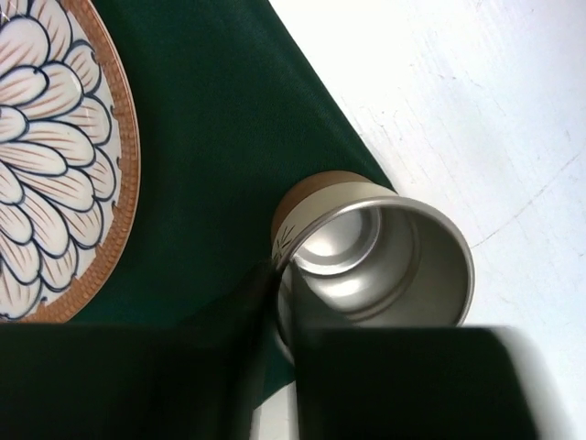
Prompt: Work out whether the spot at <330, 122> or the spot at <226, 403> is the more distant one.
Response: the spot at <330, 122>

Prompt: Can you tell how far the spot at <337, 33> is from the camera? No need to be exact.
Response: 18cm

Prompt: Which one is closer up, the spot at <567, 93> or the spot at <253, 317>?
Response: the spot at <253, 317>

